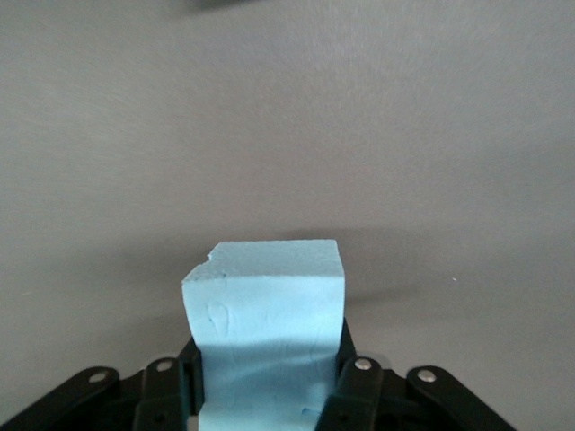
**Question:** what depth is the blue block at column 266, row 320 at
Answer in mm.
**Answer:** 121

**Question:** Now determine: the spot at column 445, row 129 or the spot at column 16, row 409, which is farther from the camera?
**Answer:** spot at column 16, row 409

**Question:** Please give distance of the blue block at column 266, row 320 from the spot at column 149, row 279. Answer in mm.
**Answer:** 121

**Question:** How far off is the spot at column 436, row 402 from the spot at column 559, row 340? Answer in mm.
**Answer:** 190

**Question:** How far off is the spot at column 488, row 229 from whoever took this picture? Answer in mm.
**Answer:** 209

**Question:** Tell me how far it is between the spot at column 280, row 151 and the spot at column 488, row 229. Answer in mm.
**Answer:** 134

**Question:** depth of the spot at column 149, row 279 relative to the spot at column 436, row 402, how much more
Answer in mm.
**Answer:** 118

